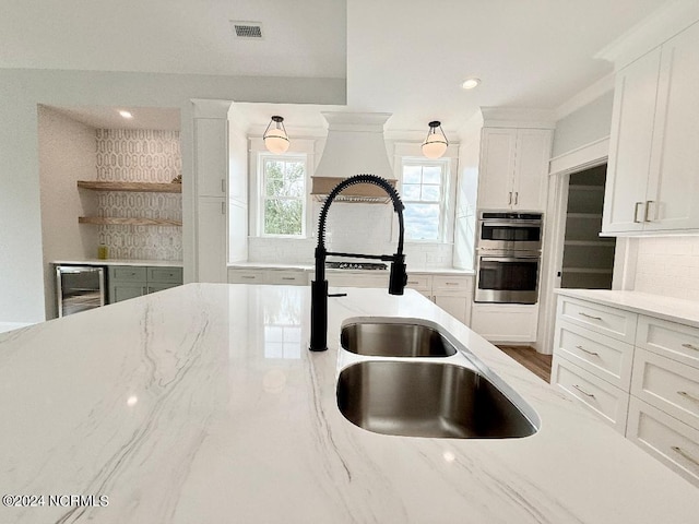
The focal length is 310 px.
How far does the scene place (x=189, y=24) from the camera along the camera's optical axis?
8.49 ft

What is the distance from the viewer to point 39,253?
349cm

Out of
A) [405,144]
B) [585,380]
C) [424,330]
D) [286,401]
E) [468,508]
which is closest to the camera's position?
[468,508]

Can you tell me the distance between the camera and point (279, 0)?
2.30 m

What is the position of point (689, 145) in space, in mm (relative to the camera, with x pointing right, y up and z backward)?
(1919, 656, -1742)

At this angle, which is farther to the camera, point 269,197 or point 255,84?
point 269,197

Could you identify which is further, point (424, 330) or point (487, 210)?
point (487, 210)

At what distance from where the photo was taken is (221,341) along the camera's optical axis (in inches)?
33.7

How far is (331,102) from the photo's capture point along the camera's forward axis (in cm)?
338

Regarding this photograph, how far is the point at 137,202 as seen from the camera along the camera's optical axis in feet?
13.7

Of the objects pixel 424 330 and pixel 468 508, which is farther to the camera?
pixel 424 330

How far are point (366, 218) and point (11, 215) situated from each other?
159 inches

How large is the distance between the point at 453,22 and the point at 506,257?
2.34m

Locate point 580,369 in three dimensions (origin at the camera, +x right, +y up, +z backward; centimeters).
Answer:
(155, -72, -207)

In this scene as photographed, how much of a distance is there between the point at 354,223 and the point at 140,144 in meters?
3.07

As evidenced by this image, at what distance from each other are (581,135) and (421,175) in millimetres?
1746

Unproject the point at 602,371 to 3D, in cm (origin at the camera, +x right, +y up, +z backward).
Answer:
(155, -67, -190)

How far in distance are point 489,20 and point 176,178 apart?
3.65m

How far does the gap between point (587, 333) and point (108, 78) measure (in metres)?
5.00

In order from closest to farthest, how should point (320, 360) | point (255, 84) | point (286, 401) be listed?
point (286, 401)
point (320, 360)
point (255, 84)

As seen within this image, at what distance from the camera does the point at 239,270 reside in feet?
11.4

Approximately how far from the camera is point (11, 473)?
14.4 inches

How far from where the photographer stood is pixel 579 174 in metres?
3.90
